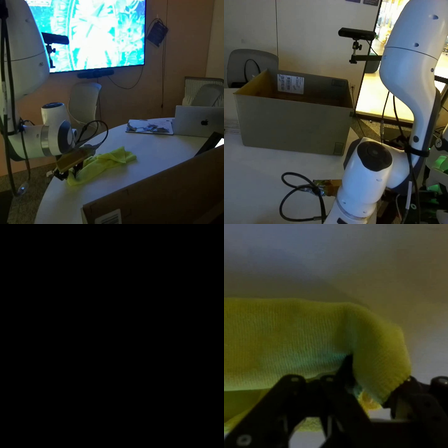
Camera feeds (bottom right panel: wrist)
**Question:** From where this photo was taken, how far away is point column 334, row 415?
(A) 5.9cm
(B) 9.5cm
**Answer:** B

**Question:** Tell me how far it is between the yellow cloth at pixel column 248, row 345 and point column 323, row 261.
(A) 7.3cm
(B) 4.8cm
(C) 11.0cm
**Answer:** A

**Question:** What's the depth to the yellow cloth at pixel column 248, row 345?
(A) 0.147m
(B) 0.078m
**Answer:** A

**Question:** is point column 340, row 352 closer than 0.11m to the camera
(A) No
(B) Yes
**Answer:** A

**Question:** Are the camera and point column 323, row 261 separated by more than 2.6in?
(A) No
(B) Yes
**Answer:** B

